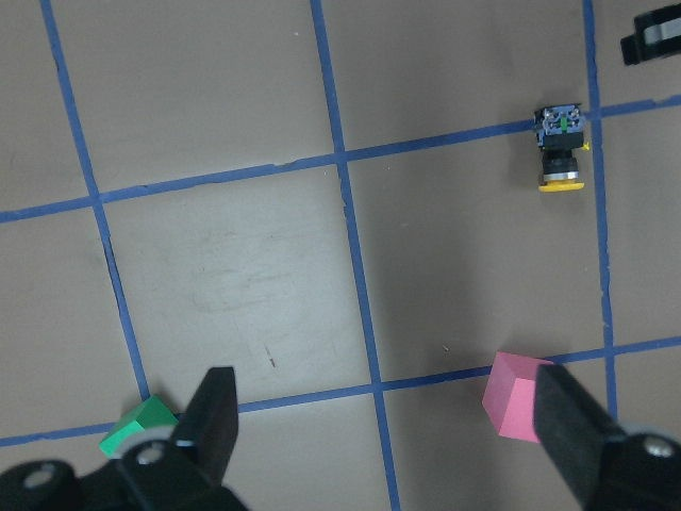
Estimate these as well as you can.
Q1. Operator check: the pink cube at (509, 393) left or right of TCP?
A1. right

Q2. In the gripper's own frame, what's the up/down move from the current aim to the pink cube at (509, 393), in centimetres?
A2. down by 14.4 centimeters

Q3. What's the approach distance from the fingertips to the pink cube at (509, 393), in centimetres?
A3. 26.7 centimeters

